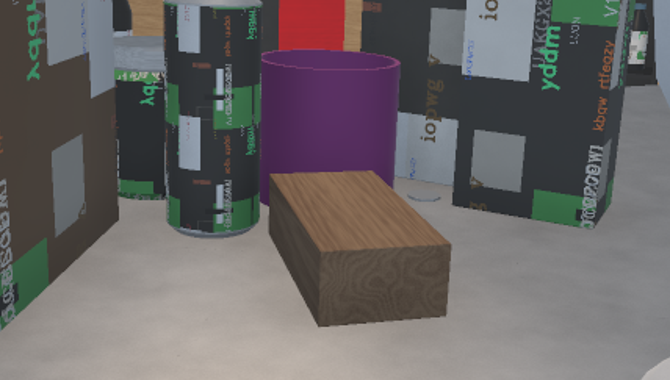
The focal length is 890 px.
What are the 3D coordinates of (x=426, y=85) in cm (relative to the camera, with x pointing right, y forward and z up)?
(6.4, 61.2, 7.3)

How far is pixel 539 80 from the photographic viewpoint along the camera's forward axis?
53.1 cm

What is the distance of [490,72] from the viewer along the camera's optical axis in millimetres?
543

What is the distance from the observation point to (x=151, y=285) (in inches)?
17.17

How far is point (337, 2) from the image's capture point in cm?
232.4

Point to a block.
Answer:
(357,249)

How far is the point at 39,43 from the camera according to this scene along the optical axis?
1.318 ft

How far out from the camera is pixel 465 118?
0.56 metres

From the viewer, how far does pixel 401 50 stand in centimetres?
61.5

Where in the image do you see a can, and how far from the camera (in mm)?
(212, 111), 478 mm

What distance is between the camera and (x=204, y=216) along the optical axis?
494 mm
